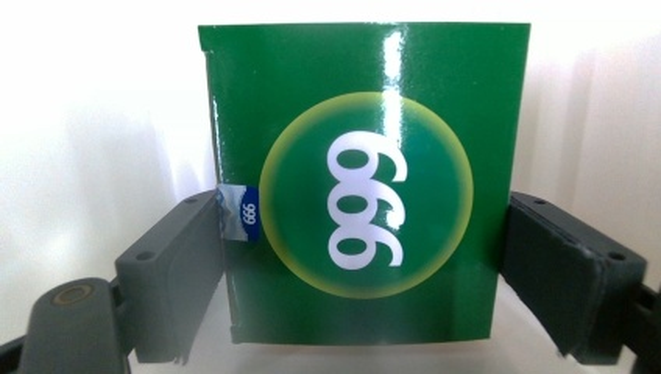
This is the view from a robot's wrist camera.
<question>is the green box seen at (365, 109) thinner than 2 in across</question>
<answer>Nope</answer>
